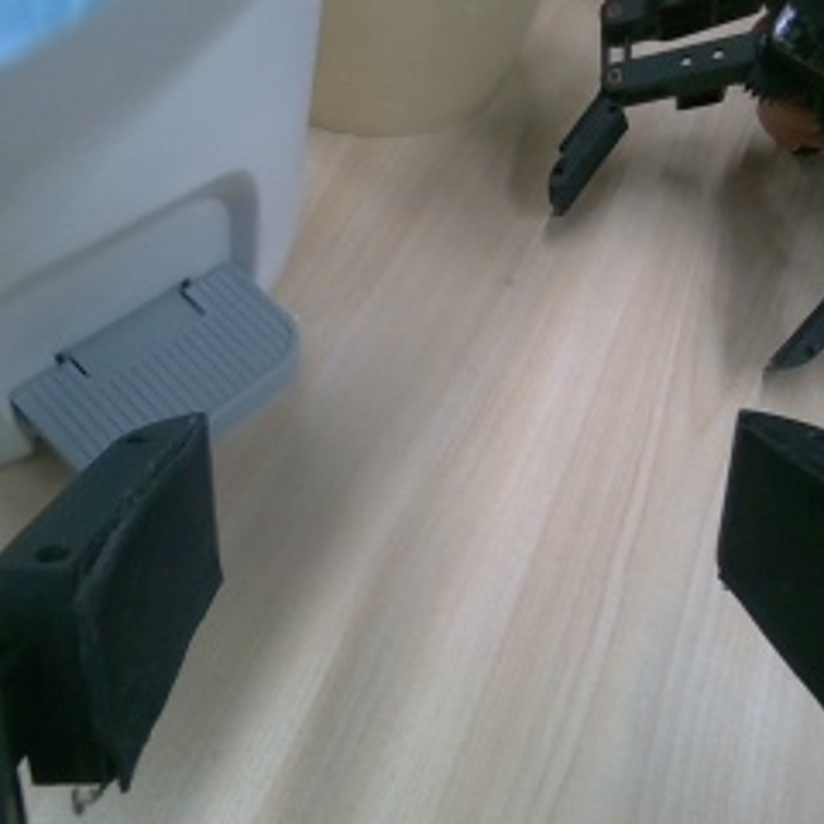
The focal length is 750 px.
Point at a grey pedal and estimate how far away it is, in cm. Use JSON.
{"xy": [197, 351], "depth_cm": 19.1}
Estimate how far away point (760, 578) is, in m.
0.090
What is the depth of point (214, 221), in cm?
19.1
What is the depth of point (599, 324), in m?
0.257
